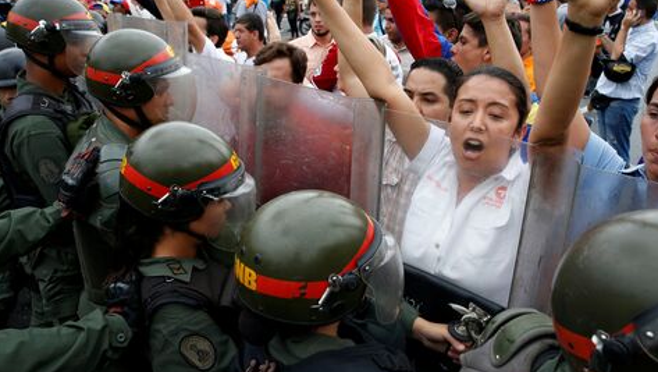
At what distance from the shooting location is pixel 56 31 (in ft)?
10.5

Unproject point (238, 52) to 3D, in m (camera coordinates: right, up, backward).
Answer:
(-0.87, 1.29, -5.58)

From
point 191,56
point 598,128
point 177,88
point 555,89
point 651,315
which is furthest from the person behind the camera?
point 598,128

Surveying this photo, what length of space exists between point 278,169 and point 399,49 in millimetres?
2611

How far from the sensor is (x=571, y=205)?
5.38 feet

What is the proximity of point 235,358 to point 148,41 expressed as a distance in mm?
1725

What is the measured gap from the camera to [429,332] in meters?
1.83

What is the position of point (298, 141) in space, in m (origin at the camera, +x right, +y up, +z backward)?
(-0.14, 0.21, -2.67)

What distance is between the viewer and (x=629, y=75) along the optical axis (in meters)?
5.64

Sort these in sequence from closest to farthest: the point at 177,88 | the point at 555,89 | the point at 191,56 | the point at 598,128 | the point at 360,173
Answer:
the point at 555,89 → the point at 360,173 → the point at 177,88 → the point at 191,56 → the point at 598,128

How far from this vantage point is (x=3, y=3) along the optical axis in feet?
33.2

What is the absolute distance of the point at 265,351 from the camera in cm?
151

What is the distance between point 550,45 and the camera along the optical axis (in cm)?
242

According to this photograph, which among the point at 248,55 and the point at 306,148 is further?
the point at 248,55

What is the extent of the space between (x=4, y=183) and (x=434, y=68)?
2269 mm

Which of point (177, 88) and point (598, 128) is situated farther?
point (598, 128)

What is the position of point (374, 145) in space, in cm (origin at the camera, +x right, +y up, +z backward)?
(18, 16, -222)

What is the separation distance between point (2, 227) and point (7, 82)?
189cm

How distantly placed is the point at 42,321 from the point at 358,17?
2238 mm

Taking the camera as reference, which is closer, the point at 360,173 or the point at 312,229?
the point at 312,229

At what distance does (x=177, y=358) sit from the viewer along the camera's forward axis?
173cm

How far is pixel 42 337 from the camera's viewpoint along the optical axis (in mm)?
1608

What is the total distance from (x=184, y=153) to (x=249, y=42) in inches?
142
